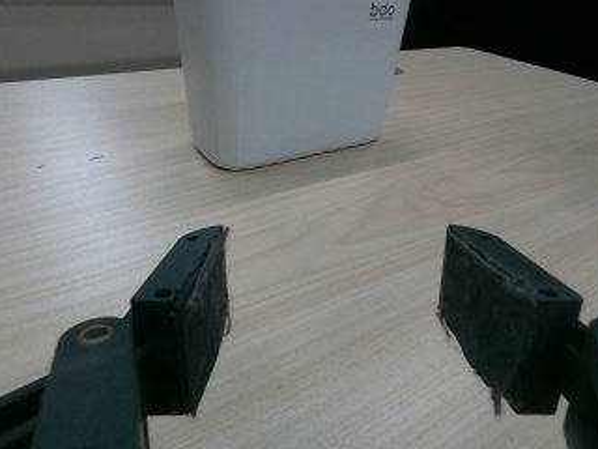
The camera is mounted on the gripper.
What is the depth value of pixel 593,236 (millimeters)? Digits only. 230
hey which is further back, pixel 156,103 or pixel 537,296 pixel 156,103
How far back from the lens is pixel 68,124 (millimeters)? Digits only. 313
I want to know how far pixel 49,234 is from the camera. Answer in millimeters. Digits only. 200
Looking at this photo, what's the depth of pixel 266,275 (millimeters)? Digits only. 187
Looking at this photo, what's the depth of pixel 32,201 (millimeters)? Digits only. 223
